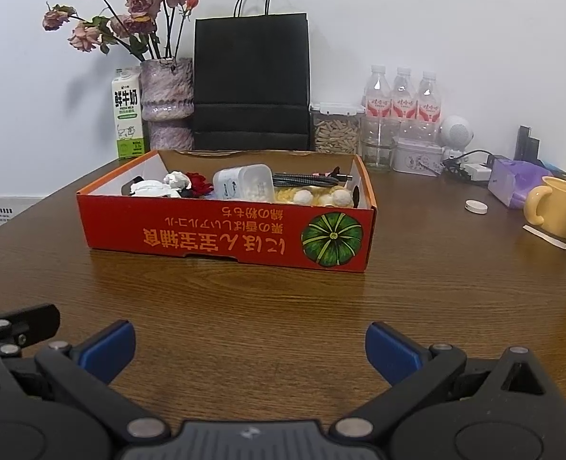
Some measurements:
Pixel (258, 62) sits 0.702 metres from the camera.
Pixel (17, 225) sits 0.463 metres from the camera.
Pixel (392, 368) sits 0.110 metres from the camera.
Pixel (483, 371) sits 0.079 metres from the camera.
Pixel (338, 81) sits 0.800 metres from the camera.
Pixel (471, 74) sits 0.735 metres from the camera.
